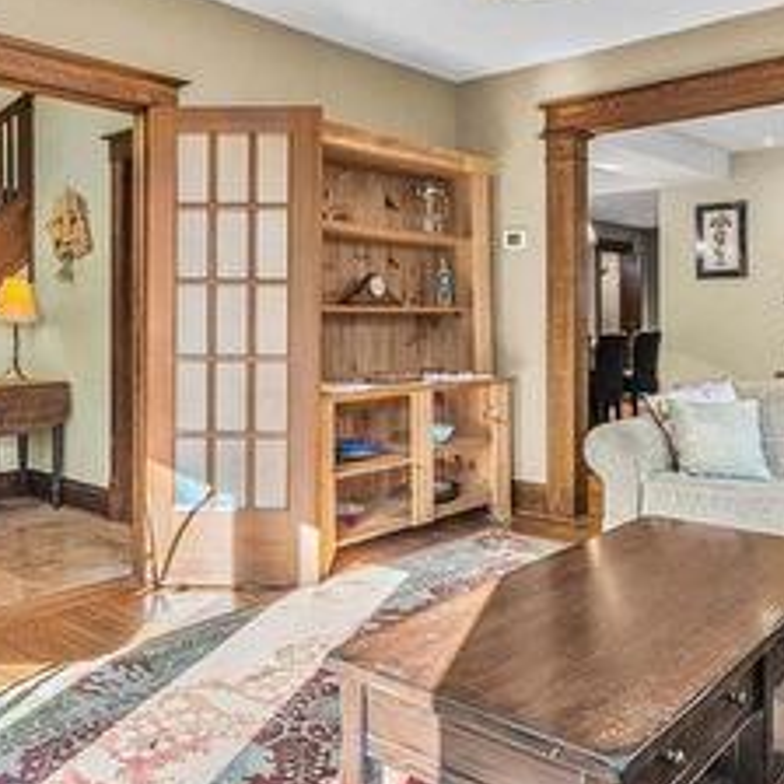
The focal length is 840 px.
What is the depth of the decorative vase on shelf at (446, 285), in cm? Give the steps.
Opposite edges: (445, 257), (445, 307)
Real span ~ 28.4 cm
Span in the image = 307 - 257 = 50 px
Distance = focal length * real span / span in the image = 840 * 28.4 / 50 = 477.1 cm
